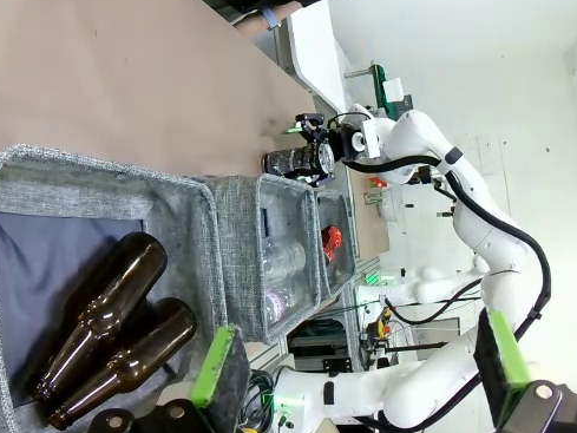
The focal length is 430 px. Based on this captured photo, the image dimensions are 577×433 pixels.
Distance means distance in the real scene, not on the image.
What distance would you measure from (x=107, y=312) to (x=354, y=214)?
1.80 meters

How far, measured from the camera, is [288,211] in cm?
78.7

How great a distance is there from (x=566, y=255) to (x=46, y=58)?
3.44m

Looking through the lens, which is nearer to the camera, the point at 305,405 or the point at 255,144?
the point at 255,144

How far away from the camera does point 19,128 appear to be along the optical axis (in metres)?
0.32

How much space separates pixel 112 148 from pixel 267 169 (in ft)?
1.33

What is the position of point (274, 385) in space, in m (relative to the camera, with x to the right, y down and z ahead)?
(-0.034, 0.417, 1.002)

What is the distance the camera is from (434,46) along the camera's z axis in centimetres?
296.9

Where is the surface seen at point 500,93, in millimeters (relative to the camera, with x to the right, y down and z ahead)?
(1711, -986, 3061)

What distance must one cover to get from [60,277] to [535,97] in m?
3.54

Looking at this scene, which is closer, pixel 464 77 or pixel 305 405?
pixel 305 405

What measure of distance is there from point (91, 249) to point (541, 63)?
3621 millimetres

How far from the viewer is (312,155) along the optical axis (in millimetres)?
773

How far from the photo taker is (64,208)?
349mm

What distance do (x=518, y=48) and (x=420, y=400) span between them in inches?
120.87

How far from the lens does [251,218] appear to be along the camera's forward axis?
0.52 metres

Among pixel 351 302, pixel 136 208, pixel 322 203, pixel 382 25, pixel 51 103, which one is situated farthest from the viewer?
pixel 382 25

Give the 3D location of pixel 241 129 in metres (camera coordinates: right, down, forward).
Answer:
(-0.084, -0.156, 0.752)

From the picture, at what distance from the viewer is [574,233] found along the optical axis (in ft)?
9.14

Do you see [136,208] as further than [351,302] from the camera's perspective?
No

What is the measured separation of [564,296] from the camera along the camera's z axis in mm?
2788

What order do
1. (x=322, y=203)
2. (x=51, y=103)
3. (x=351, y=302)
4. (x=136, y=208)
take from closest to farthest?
(x=51, y=103) → (x=136, y=208) → (x=322, y=203) → (x=351, y=302)

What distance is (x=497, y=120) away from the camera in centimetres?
307.8
